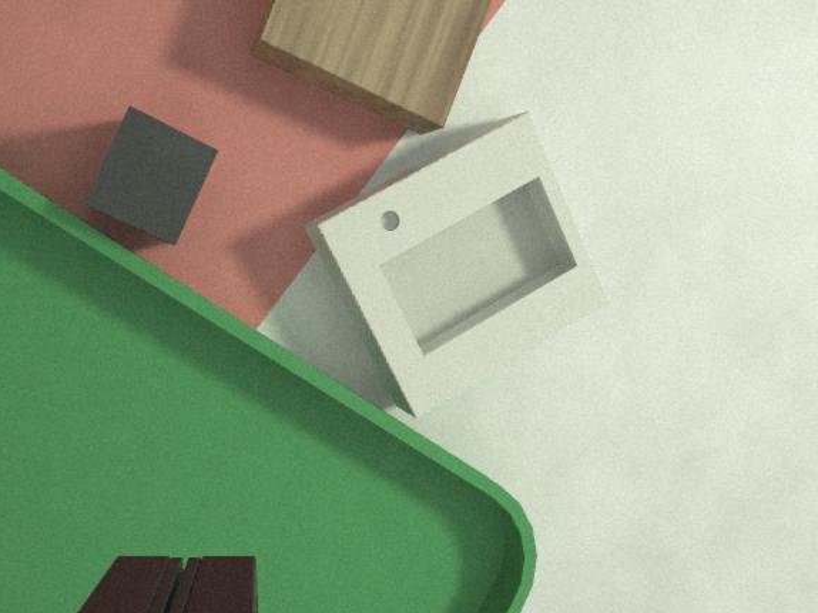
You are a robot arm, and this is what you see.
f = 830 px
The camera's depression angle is 70°.
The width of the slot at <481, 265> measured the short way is 4.6 centimetres.
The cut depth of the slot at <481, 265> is 1.6 centimetres.
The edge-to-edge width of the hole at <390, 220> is 0.9 centimetres.
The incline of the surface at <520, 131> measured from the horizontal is 0°.
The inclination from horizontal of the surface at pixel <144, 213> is 0°.
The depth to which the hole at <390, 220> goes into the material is 0.4 centimetres.
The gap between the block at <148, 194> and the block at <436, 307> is 5.0 centimetres.
